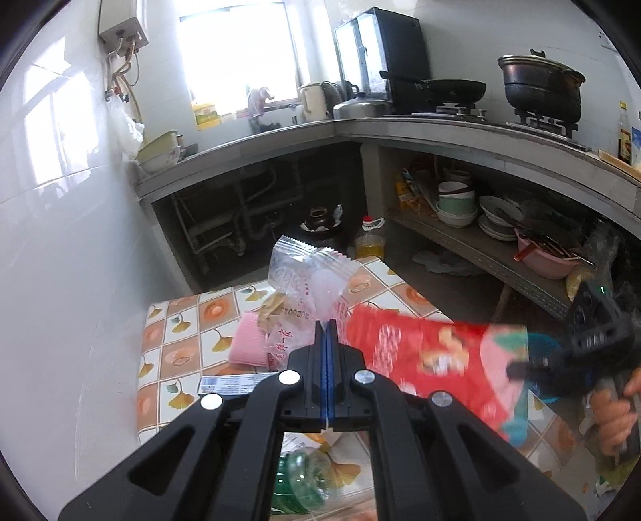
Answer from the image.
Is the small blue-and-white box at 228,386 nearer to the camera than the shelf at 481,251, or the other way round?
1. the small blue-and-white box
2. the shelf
1

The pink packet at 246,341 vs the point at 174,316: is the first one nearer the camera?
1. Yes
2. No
1

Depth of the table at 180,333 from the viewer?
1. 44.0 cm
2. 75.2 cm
1

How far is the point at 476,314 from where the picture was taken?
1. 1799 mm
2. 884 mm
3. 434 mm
2

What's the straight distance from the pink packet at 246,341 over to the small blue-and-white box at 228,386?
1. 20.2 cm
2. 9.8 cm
2

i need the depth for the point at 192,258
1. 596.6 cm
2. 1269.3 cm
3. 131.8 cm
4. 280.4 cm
3

